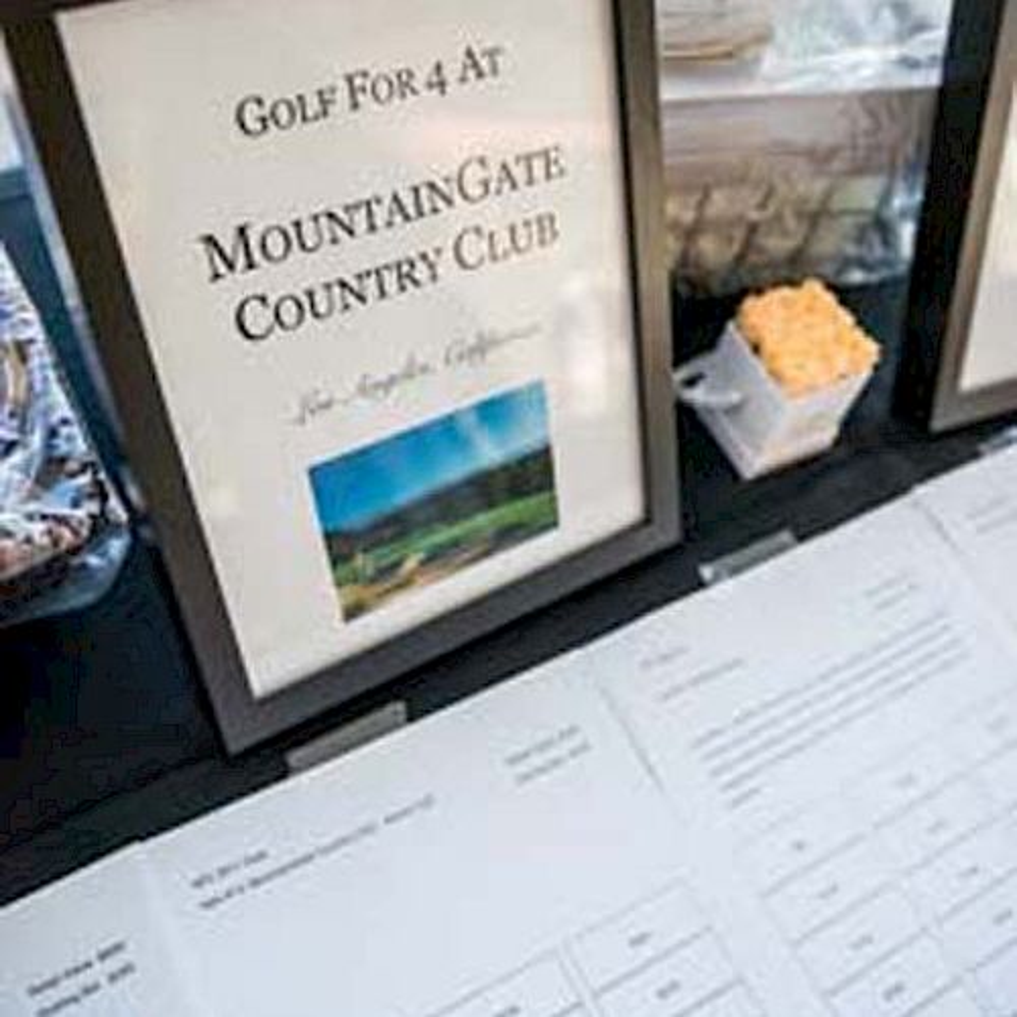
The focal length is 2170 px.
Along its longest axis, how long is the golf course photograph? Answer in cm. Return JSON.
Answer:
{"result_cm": 10.5}
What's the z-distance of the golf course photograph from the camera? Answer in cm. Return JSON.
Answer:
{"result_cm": 90.0}
